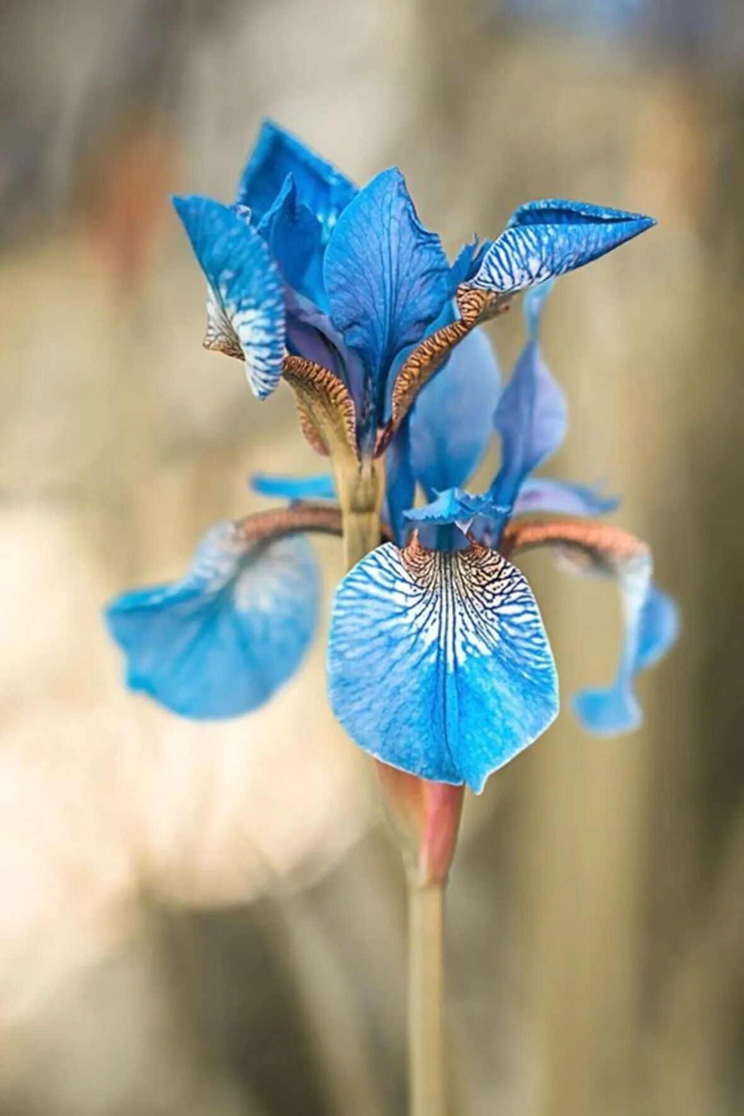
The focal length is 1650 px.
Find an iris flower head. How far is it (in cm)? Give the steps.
Position in the image: (388, 449)
Endpoints: (339, 172), (433, 779)
Apparent size = sqrt((433 - 339)**2 + (779 - 172)**2) = 614 px
True size ~ 9.7 cm
Depth = focal length * true size / apparent size = 1650 * 9.7 / 614 = 26.1 cm
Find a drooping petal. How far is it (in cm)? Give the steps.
Position in the image: (439, 661)
Endpoints: (372, 552), (502, 763)
Apparent size = sqrt((502 - 372)**2 + (763 - 552)**2) = 248 px
True size ~ 3.7 cm
Depth = focal length * true size / apparent size = 1650 * 3.7 / 248 = 24.6 cm
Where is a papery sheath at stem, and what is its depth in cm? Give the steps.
Position in the image: (423, 823)
Endpoints: (407, 772), (441, 884)
Apparent size = sqrt((441 - 407)**2 + (884 - 772)**2) = 117 px
True size ~ 1.9 cm
Depth = focal length * true size / apparent size = 1650 * 1.9 / 117 = 26.8 cm
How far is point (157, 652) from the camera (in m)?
0.300
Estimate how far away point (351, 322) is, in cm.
25.9
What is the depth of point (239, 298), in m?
0.240
